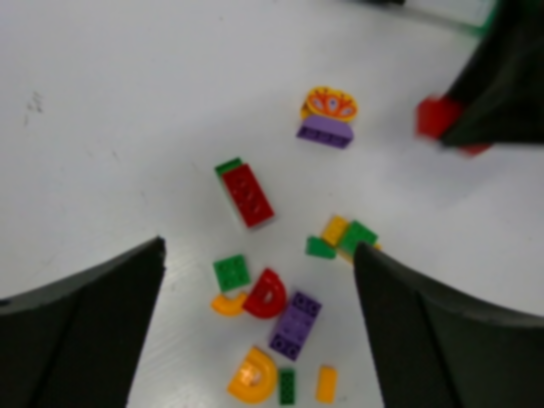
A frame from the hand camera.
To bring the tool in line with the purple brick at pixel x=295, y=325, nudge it right.
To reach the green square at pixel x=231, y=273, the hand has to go left.
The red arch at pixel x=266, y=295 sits twenty-one centimetres from the gripper's fingertips.
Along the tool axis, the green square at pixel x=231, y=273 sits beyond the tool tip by eight centimetres.
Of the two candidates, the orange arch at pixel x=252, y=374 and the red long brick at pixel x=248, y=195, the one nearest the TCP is the red long brick.
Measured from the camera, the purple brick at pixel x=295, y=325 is thirty-four centimetres away.
